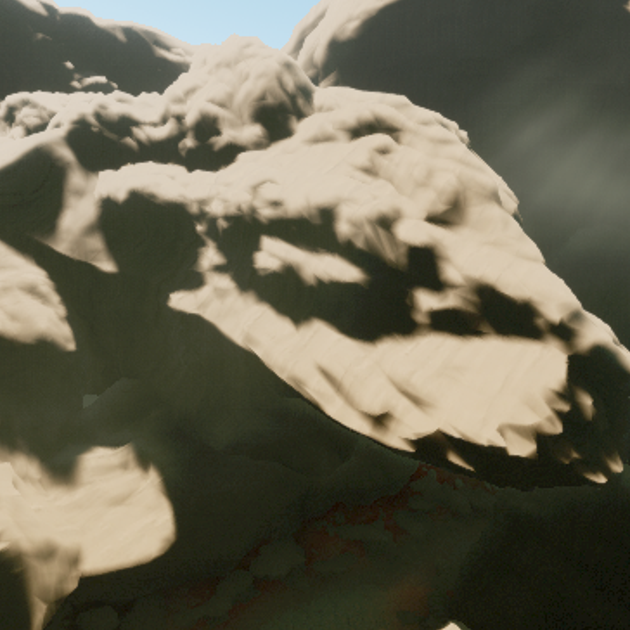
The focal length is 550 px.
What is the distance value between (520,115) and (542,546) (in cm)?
5374

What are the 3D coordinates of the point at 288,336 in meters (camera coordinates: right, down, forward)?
(-1.40, 1.13, 25.78)

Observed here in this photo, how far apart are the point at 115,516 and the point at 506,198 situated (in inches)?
1079

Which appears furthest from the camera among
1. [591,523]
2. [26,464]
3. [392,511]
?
[392,511]

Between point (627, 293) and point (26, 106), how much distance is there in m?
55.5

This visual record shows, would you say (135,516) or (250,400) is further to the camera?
(250,400)

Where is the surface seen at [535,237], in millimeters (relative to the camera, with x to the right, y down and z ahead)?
(23412, -7759, 66923)

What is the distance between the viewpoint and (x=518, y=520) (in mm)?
32421

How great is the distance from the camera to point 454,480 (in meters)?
51.2

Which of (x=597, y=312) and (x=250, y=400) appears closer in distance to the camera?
(x=250, y=400)

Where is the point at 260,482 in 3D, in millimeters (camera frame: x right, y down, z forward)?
(-3163, 9485, 30108)

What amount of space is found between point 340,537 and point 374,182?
22303mm

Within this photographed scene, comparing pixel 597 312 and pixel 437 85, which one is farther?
pixel 437 85

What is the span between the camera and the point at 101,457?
83.4 feet

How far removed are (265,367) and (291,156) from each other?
1411 cm

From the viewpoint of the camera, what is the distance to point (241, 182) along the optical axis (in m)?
31.0

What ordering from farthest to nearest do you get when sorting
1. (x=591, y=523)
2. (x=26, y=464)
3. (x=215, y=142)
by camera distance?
1. (x=215, y=142)
2. (x=591, y=523)
3. (x=26, y=464)

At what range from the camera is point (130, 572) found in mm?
22301

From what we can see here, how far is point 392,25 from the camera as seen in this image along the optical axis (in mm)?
73551

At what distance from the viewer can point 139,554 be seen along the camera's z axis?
22.4m

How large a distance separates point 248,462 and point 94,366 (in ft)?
35.1

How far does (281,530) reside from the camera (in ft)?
108

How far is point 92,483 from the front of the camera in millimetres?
24155
